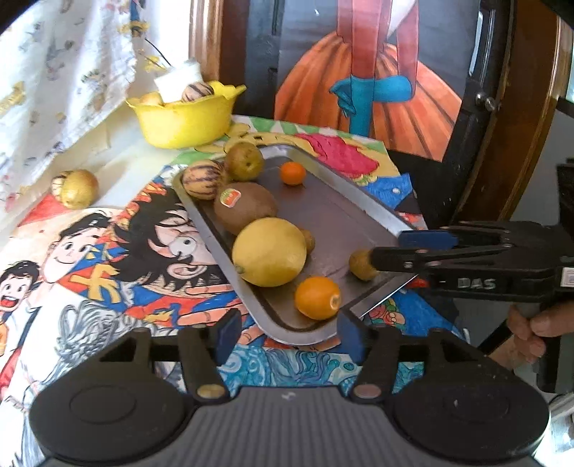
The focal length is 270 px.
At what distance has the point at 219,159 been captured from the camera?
14.47 inches

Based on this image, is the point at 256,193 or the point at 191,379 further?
the point at 256,193

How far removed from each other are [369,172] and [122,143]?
461 millimetres

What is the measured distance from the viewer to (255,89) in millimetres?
692

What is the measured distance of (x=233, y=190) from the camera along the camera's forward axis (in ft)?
0.80

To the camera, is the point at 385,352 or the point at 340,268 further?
the point at 340,268

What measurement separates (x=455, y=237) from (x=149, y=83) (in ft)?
1.91

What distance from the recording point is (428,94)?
0.64 m

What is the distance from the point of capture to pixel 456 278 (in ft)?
0.44

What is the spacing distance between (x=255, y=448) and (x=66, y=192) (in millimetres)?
361

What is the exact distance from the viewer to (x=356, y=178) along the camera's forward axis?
359 millimetres

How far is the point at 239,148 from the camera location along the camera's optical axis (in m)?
0.31

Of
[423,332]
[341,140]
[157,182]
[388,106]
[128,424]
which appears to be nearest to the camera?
[128,424]

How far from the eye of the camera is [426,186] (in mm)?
866

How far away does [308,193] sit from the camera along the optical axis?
1.088 ft

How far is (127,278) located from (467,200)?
103.7 cm

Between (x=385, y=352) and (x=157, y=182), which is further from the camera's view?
(x=157, y=182)

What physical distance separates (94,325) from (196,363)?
0.16 meters

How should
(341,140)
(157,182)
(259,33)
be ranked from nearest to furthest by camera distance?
(157,182)
(341,140)
(259,33)

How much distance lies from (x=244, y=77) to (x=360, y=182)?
569 mm

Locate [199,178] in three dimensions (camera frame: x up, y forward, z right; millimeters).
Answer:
(80, 280, -101)

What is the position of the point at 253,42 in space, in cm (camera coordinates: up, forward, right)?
(59.3, 58.7, -10.1)

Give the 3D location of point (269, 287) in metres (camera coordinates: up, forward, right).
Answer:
(-0.031, 0.220, -0.016)
